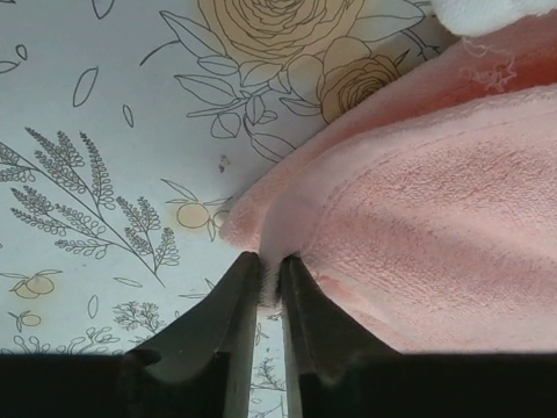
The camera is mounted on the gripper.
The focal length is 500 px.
Of the two, pixel (x=405, y=203) and pixel (x=129, y=95), the one nearest the camera is pixel (x=129, y=95).
Pixel (x=60, y=6) sits 11.4 cm from the camera.
From where the picture was taken, pixel (x=471, y=229) is about 17.6 cm away.
The vector from pixel (x=60, y=6) to pixel (x=471, y=229) has a length of 14.4 cm.
Pixel (x=164, y=218) lies at roughly 16.5 cm from the camera.
